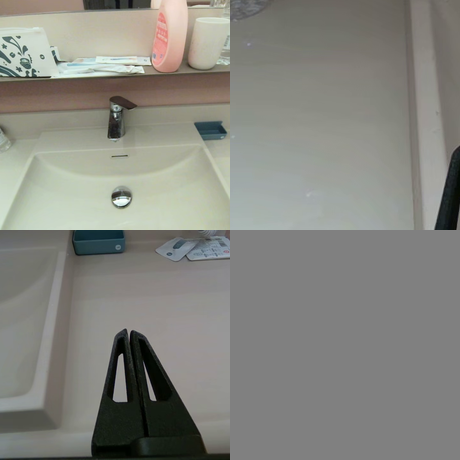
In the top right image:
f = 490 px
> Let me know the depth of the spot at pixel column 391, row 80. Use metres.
0.409
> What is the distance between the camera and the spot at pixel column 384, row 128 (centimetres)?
36.9
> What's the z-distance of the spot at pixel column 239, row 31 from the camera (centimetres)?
47.8
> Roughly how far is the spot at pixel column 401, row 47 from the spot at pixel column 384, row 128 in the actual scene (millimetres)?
102
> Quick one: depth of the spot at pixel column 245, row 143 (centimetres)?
36.9
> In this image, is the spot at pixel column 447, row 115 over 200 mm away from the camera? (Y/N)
Y.
